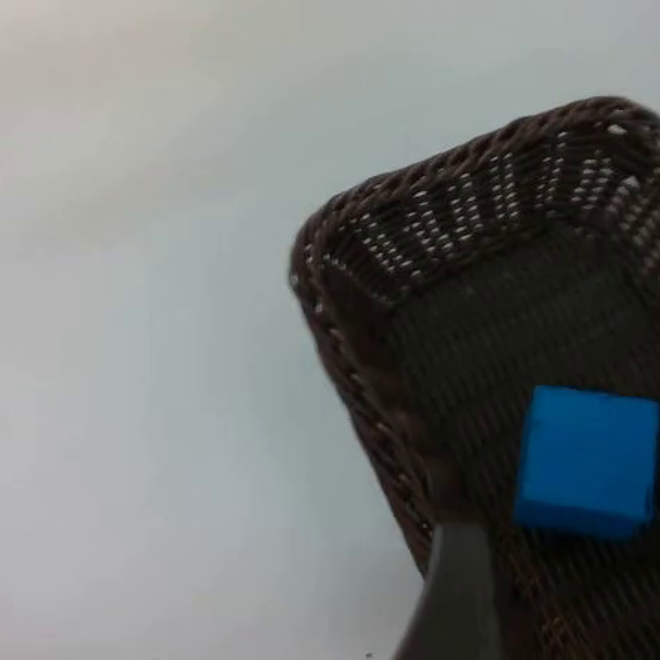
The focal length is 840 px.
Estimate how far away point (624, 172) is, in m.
0.41
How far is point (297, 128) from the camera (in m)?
0.48
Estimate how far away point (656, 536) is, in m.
0.37
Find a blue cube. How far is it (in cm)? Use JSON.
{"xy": [587, 461], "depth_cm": 33.4}
